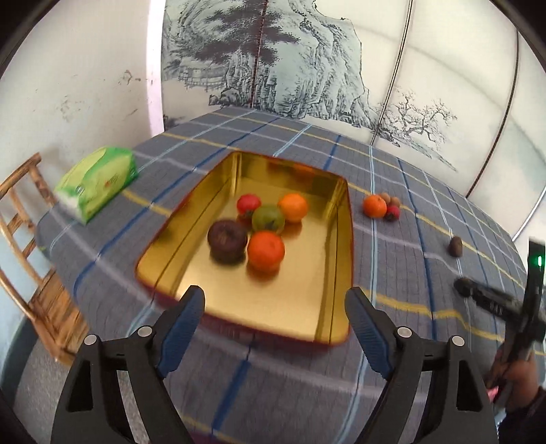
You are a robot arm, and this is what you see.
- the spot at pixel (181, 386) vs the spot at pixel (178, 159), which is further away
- the spot at pixel (178, 159)
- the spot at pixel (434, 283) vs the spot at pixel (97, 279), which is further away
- the spot at pixel (434, 283)
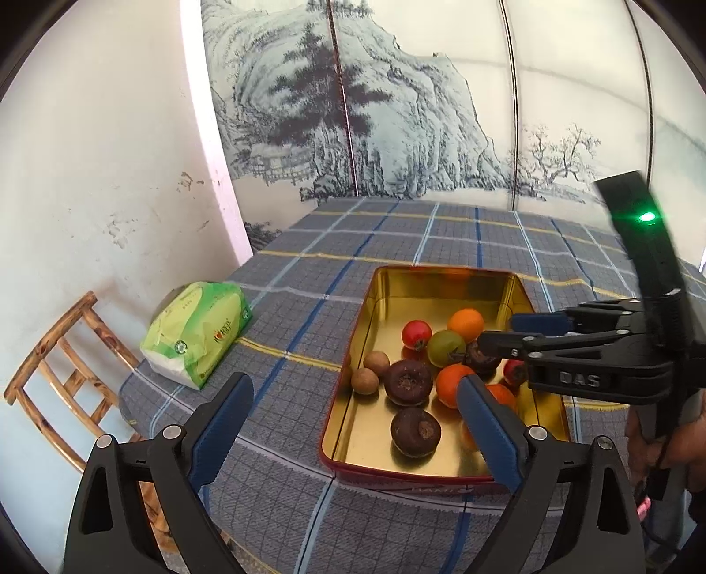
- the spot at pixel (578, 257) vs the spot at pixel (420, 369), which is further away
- the spot at pixel (578, 257)
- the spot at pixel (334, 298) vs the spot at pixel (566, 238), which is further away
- the spot at pixel (566, 238)
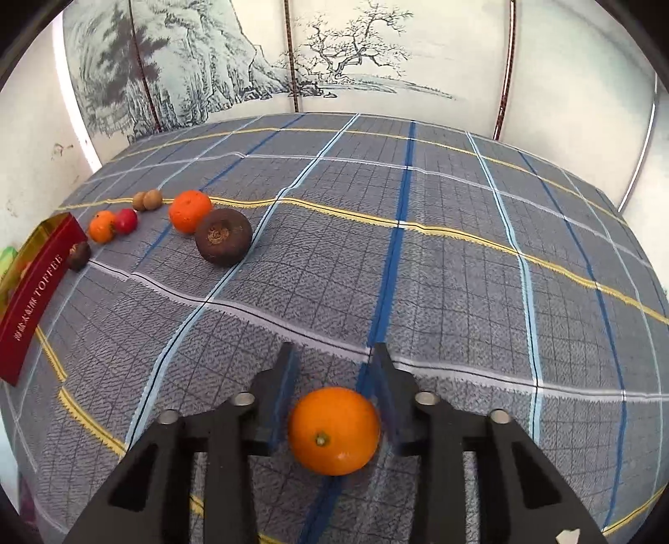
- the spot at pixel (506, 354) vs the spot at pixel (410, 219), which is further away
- the spot at pixel (410, 219)
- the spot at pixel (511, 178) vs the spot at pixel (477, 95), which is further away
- the spot at pixel (477, 95)
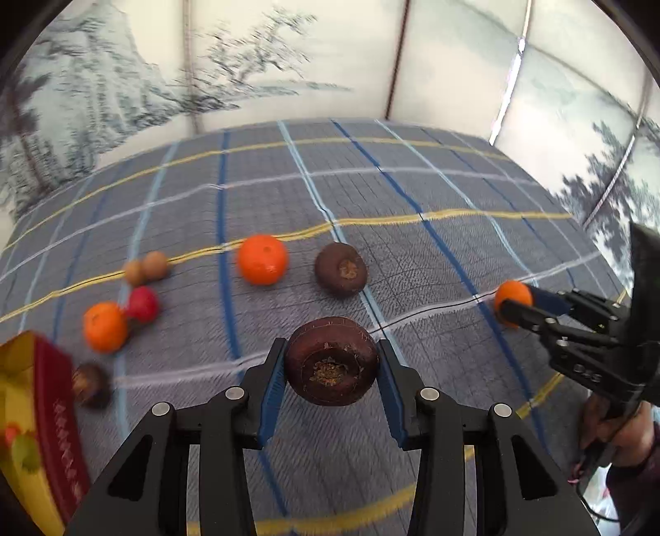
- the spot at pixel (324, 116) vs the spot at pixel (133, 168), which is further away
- the spot at pixel (324, 116)
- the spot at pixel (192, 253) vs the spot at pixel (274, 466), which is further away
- the spot at pixel (192, 253)
